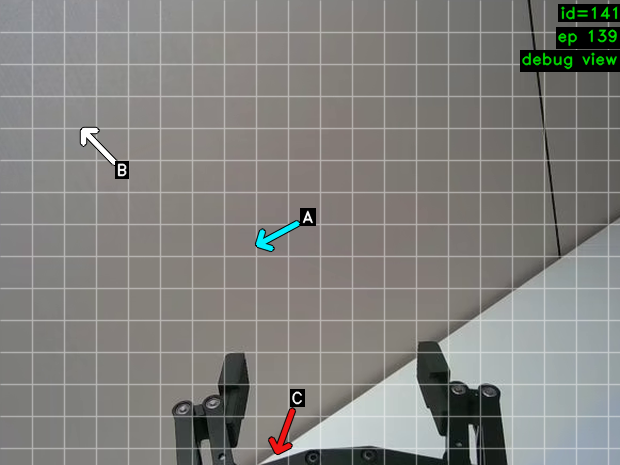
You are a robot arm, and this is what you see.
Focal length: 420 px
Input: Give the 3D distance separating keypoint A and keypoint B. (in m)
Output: 0.162 m
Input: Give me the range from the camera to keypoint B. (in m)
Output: 0.296 m
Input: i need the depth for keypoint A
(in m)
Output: 0.371 m
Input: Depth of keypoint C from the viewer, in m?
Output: 0.406 m
